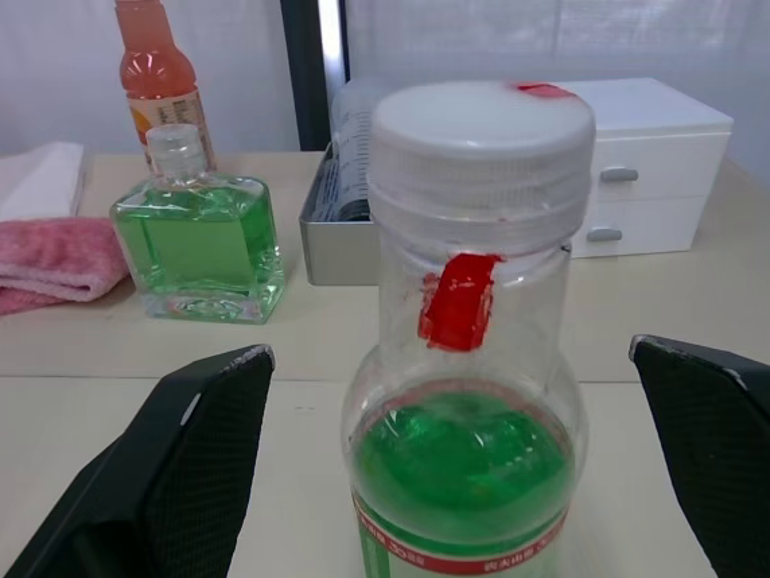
To grasp the white cap at (x=473, y=151), what opening width is needed, in inches?
approx. 1.3 inches
Which of the juice bottle at (x=158, y=77) and the white cap at (x=473, y=151) is at the front, depth-wise?
the white cap
